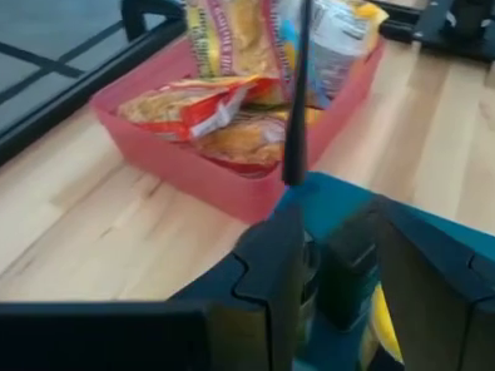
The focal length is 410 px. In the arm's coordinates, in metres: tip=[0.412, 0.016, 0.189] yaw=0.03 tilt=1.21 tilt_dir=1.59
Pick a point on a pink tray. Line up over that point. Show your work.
Pink tray: at (242, 196)
Going straight down, the gripper lands: below the image
Gap right in the image ≈ -0.056 m
Gap up in the image ≈ 0.142 m
Image right, in the arm's axes = (cos(yaw), sin(yaw)) = (cos(0.03), sin(0.03)) = (1.000, 0.030)
Image up, in the arm's axes = (-sin(yaw), cos(yaw)) = (-0.030, 1.000)
Move = gap right × image right + gap up × image up = -0.056 × (1.000, 0.030) + 0.142 × (-0.030, 1.000) = (-0.060, 0.140) m
New position = tip + move = (0.412, 0.016) + (-0.060, 0.140) = (0.352, 0.156) m
Distance to move = √((-0.060)² + 0.140²) = 0.152 m
Lined up before the move (within 0.02 m)? 0.152 ≥ 0.02, so no
